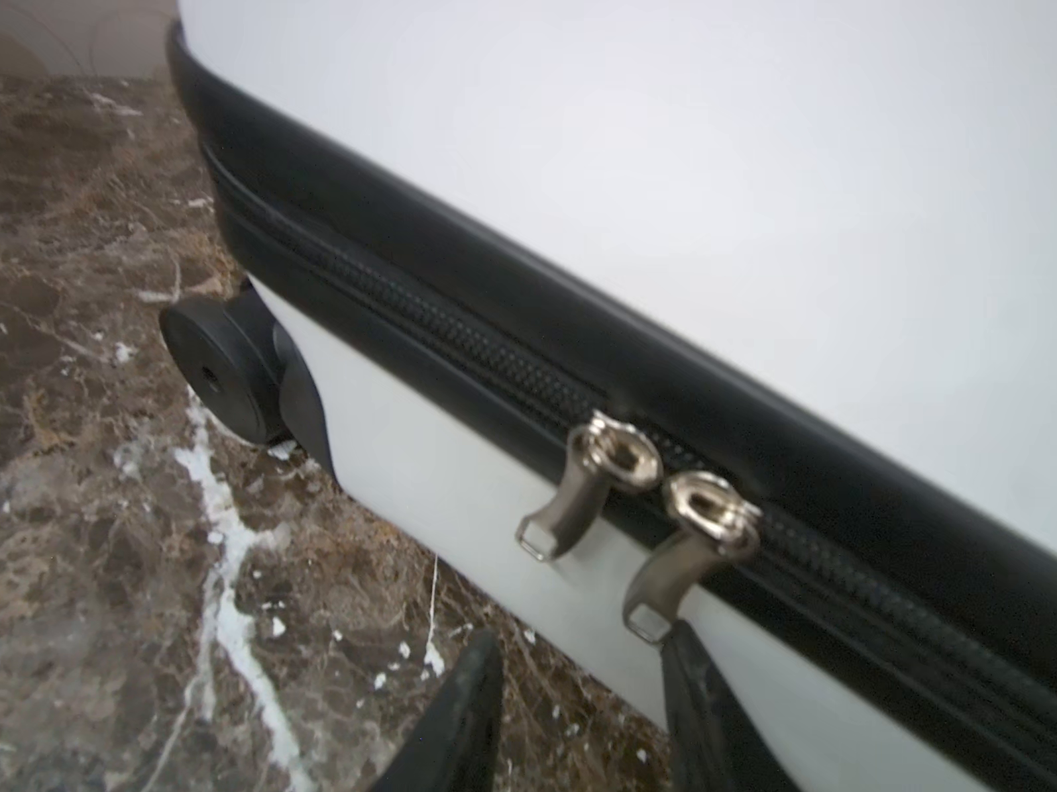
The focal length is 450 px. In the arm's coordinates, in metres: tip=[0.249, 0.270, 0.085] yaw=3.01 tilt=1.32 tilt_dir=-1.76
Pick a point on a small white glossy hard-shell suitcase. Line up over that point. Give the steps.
Small white glossy hard-shell suitcase: pixel (727, 307)
Where the gripper would land: (531, 745)
Gap right in the image ≈ 0.003 m
Gap up in the image ≈ 0.015 m
Image right, in the arm's axes = (cos(yaw), sin(yaw)) = (cos(3.01), sin(3.01)) = (-0.991, 0.131)
Image up, in the arm's axes = (-sin(yaw), cos(yaw)) = (-0.131, -0.991)
Move = gap right × image right + gap up × image up = 0.003 × (-0.991, 0.131) + 0.015 × (-0.131, -0.991) = (-0.005, -0.014) m
Target = tip + move = (0.249, 0.270) + (-0.005, -0.014) = (0.244, 0.256) m
Distance to move = √((-0.005)² + (-0.014)²) = 0.015 m
Lined up before the move (within 0.02 m)? 0.015 < 0.02, so yes
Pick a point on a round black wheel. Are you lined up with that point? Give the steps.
Round black wheel: pixel (228, 362)
Where the gripper would land: (531, 745)
Gap right in the image ≈ -0.125 m
Gap up in the image ≈ 0.086 m
Image right, in the arm's axes = (cos(yaw), sin(yaw)) = (cos(3.01), sin(3.01)) = (-0.991, 0.131)
Image up, in the arm's axes = (-sin(yaw), cos(yaw)) = (-0.131, -0.991)
Move = gap right × image right + gap up × image up = -0.125 × (-0.991, 0.131) + 0.086 × (-0.131, -0.991) = (0.113, -0.102) m
Target = tip + move = (0.249, 0.270) + (0.113, -0.102) = (0.362, 0.168) m
Distance to move = √(0.113² + (-0.102)²) = 0.152 m
Lined up (within 0.02 m)? 0.152 ≥ 0.02, so no
